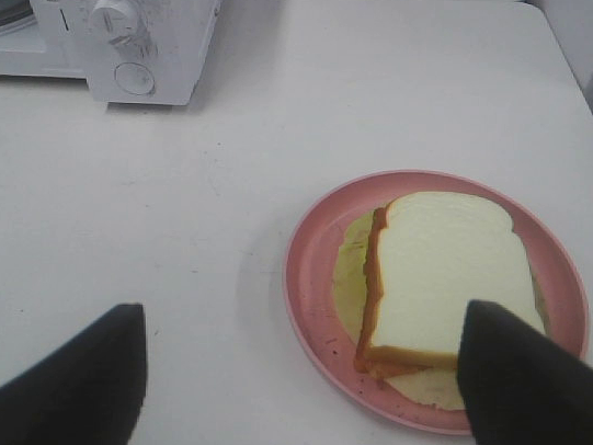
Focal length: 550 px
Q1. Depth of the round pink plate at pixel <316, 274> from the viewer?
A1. 41.6 centimetres

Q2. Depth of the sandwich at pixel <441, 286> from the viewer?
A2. 35.6 centimetres

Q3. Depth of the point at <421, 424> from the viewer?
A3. 34.6 centimetres

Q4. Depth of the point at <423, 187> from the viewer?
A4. 45.4 centimetres

